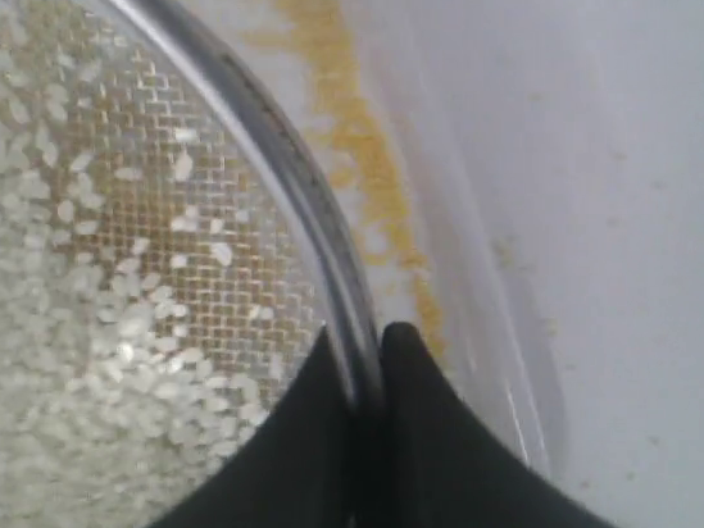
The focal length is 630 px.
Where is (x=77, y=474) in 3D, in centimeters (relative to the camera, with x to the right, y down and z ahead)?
(-6.7, 5.1, 16.0)

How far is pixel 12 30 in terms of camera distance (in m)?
0.14

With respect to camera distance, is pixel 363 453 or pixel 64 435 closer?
pixel 363 453

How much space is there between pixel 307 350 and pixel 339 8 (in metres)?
0.08

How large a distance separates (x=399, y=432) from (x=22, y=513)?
12.2 centimetres

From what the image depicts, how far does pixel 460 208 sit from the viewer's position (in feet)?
0.52

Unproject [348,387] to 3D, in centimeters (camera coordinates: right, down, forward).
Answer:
(-0.1, 2.0, 10.2)

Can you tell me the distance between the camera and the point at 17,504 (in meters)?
0.16

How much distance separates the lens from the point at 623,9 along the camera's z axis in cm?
14.5

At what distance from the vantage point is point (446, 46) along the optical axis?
153mm

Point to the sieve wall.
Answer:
[287,151]

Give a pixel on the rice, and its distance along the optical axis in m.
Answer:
[54,332], 0.156 m

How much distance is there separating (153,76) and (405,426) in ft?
0.32

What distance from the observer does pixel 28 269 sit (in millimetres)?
153

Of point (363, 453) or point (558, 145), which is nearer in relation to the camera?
point (363, 453)

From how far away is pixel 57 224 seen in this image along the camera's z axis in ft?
0.49

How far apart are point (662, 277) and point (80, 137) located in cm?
14.2

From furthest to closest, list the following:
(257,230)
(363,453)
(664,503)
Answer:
(664,503), (257,230), (363,453)

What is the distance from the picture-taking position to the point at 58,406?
0.16m
